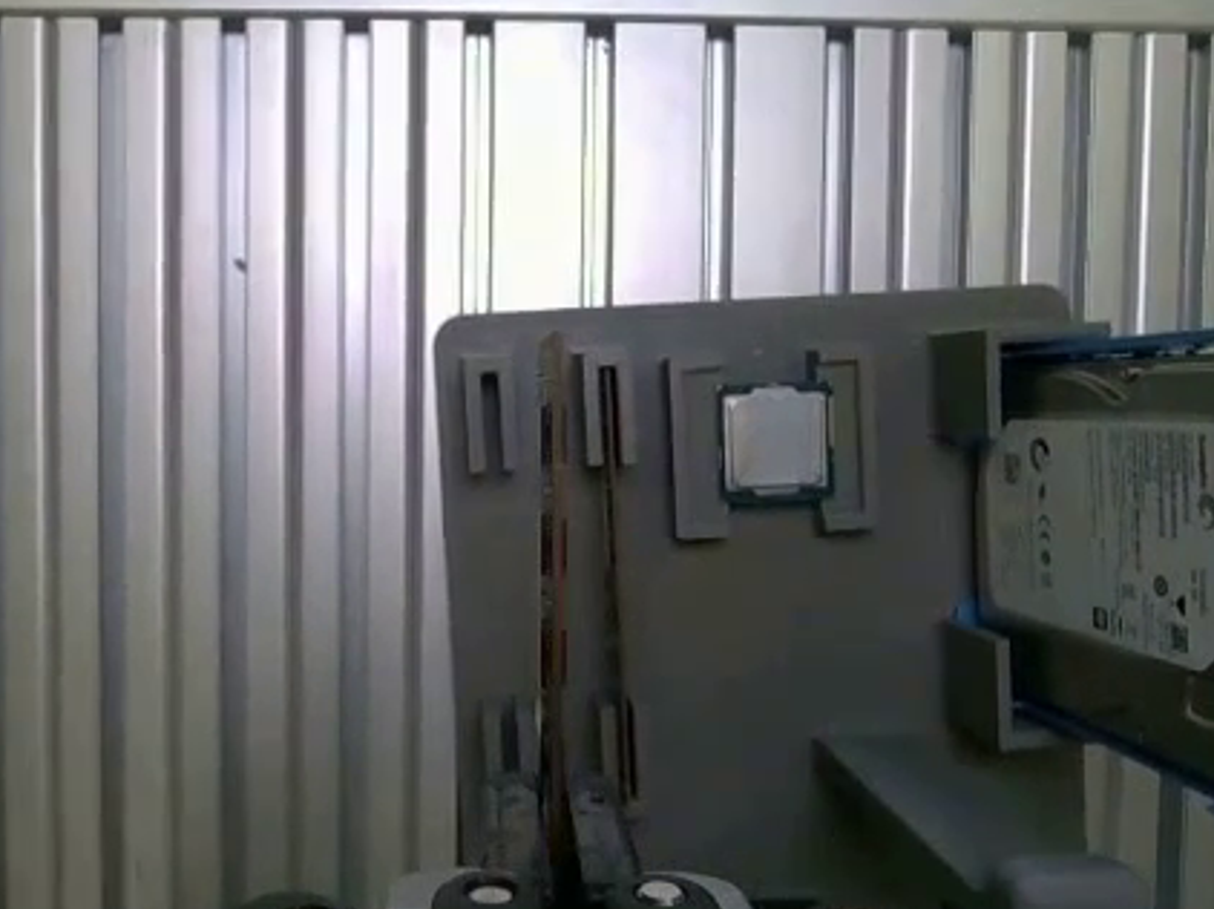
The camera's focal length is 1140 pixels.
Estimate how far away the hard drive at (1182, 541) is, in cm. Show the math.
Real size ≈ 10.4 cm
Edges: (1182, 337), (1182, 772)
Apparent size = 772 - 337 = 435 px
Distance = focal length · real size / apparent size = 1140 · 10.4 / 435 = 27.3 cm
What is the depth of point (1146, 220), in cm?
36.9
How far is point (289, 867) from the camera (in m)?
0.37
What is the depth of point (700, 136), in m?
0.37
